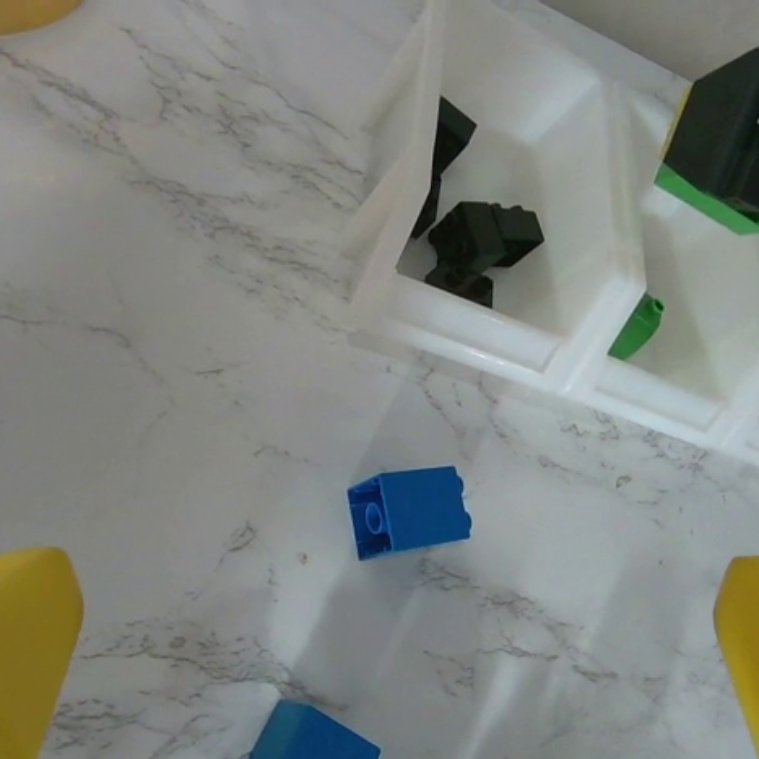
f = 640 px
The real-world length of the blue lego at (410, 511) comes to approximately 49 mm.
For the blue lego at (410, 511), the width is 32 mm.
